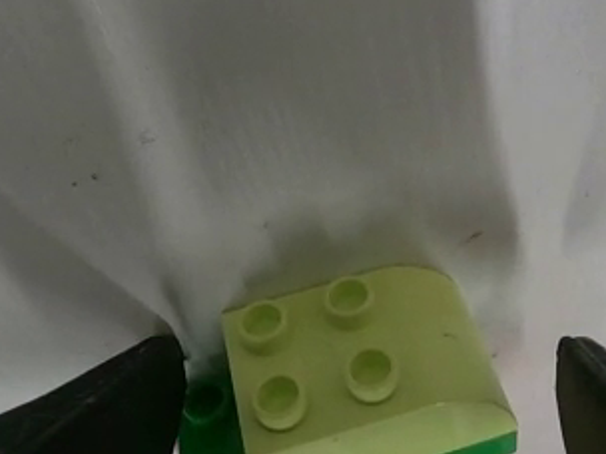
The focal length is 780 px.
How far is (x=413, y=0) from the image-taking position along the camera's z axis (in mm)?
109

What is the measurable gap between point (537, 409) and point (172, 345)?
4.16 inches

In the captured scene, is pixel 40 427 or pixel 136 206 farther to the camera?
pixel 136 206

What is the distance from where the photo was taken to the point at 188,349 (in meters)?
0.154

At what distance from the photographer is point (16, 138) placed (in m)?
0.113

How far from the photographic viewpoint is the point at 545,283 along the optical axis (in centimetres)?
16.3

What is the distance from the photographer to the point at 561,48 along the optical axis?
0.120m

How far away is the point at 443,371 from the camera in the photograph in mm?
131

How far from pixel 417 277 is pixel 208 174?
4.6 centimetres

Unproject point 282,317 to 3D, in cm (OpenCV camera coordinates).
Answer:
(-0.4, 1.6, 14.2)

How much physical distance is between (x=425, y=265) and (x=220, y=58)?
0.202 feet

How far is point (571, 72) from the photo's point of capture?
0.406 feet

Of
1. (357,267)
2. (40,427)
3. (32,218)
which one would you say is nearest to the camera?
(40,427)

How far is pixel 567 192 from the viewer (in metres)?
0.144

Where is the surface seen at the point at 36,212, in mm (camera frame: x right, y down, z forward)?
(-40, -2, 123)

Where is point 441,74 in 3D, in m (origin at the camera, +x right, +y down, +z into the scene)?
(0.021, -0.023, 0.119)

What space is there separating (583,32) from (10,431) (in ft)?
0.325

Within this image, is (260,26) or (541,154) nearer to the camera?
(260,26)

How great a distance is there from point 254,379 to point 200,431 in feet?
0.071

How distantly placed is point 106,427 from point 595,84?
9.4 centimetres

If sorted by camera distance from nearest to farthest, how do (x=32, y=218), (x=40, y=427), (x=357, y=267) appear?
(x=40, y=427) < (x=32, y=218) < (x=357, y=267)

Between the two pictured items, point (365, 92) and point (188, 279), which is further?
point (188, 279)

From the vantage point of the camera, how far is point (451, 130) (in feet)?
0.418
